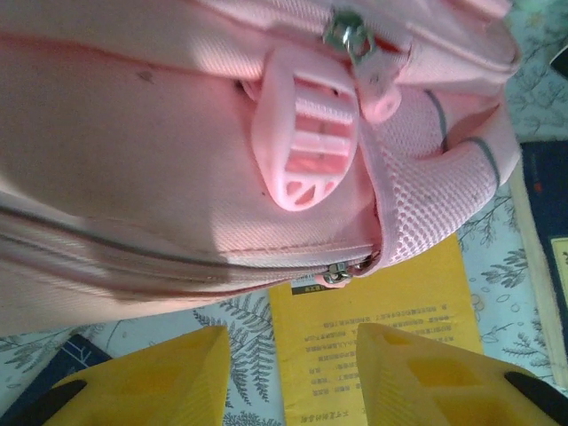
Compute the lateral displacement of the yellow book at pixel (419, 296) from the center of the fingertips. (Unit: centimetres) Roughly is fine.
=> right by 9
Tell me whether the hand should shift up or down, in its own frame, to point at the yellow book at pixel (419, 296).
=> down
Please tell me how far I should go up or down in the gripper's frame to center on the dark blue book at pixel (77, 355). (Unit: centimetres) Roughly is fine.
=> down by 12
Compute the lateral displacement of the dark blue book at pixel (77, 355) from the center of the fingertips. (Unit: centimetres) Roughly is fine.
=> left by 15
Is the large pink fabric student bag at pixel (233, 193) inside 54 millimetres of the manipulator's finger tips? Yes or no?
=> Yes.
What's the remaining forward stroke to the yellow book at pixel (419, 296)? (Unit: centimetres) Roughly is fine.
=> 13
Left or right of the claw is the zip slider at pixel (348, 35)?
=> right
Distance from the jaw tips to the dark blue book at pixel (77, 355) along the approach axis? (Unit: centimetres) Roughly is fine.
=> 10
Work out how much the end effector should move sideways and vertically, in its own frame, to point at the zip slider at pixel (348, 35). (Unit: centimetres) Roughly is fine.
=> right by 2; up by 7
